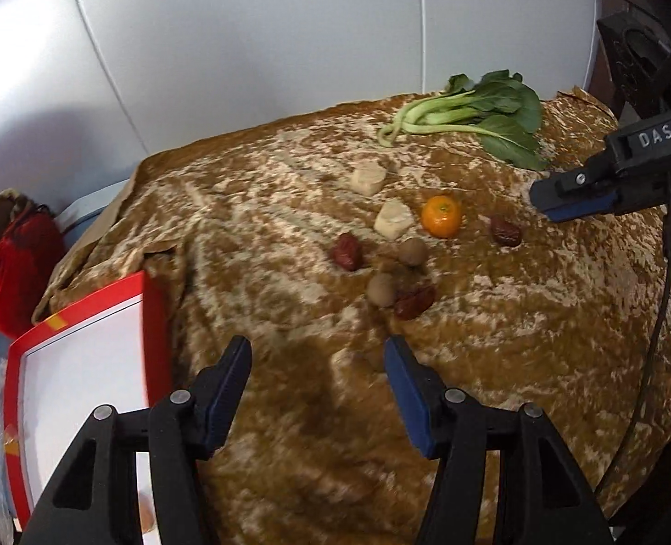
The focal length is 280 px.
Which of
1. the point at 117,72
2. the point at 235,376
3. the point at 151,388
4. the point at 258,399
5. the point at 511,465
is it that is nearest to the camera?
the point at 511,465

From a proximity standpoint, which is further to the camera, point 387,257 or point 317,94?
point 317,94

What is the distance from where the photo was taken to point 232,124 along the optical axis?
1.019 feet

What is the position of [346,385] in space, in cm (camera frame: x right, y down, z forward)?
(0.8, 6.9, 16.4)

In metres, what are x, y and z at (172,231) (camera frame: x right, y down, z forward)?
(-0.151, -0.038, 0.231)

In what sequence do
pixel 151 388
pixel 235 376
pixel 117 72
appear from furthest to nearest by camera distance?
pixel 117 72 → pixel 151 388 → pixel 235 376

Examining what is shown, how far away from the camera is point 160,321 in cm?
16.9

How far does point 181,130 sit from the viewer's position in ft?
0.966

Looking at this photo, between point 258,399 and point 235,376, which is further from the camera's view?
point 258,399

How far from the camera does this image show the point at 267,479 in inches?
4.97

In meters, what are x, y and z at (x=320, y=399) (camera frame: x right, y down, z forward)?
(-0.008, 0.078, 0.161)

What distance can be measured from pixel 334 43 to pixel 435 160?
0.601ft

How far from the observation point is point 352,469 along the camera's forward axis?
13.0 centimetres

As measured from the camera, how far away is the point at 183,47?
0.207 meters

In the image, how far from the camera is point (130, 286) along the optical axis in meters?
0.174

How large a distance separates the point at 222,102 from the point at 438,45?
0.943 feet

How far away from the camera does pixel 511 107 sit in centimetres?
25.0

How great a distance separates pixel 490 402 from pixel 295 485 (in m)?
0.123

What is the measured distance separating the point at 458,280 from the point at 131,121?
410 millimetres

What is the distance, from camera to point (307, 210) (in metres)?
0.238

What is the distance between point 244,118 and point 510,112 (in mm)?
333

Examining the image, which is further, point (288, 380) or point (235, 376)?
point (288, 380)

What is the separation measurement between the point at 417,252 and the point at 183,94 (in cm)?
31.9
